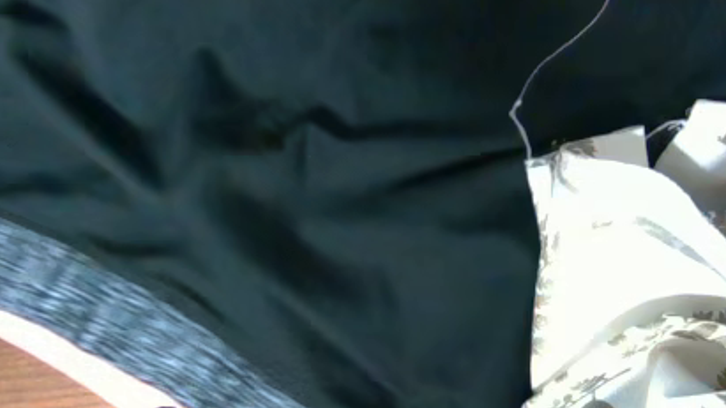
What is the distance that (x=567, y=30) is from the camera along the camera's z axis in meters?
0.238

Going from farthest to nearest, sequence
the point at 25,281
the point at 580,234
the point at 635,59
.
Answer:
the point at 25,281, the point at 635,59, the point at 580,234

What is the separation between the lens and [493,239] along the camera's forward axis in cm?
23.8

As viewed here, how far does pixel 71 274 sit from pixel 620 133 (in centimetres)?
23.9

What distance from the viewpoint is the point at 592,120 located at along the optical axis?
9.31 inches

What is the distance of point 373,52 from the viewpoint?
0.246 metres

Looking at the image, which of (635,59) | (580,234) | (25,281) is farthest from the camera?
(25,281)

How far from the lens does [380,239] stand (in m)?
0.243

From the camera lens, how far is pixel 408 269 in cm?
24.2

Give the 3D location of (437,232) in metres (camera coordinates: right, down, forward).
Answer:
(0.031, 0.012, 0.241)

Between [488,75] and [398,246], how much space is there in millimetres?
80

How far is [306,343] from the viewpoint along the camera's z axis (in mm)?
245

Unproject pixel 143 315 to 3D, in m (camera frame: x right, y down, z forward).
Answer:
(-0.097, 0.050, 0.252)

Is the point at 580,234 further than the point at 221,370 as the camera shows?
No

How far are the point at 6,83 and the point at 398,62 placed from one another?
17.7cm

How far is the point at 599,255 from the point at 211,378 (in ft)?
0.553

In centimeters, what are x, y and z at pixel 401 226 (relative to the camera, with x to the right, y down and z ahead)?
(1.6, 1.0, 24.2)

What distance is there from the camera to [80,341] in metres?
0.254

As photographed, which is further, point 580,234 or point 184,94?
point 184,94

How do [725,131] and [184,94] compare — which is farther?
[184,94]

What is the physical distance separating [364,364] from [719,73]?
0.187 metres

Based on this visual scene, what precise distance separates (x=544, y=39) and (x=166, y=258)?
0.185 metres

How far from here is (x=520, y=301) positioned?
0.236 metres
